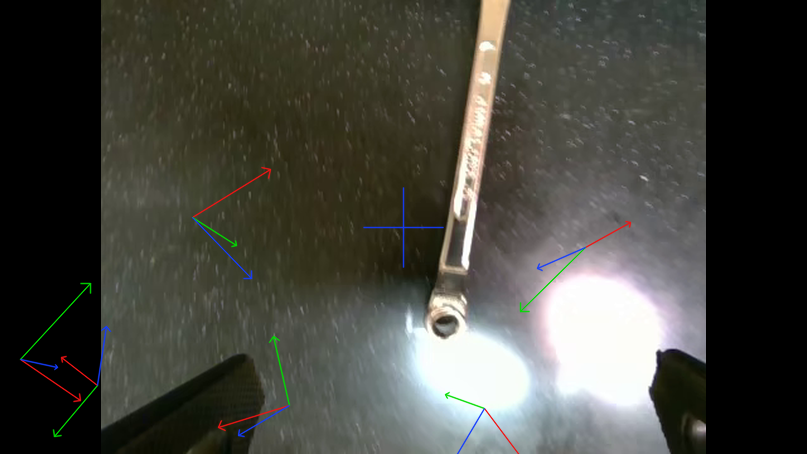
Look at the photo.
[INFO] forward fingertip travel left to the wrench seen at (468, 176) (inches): 4.4
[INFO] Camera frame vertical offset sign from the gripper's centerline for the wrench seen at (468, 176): up
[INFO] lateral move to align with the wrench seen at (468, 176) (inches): right by 0.1
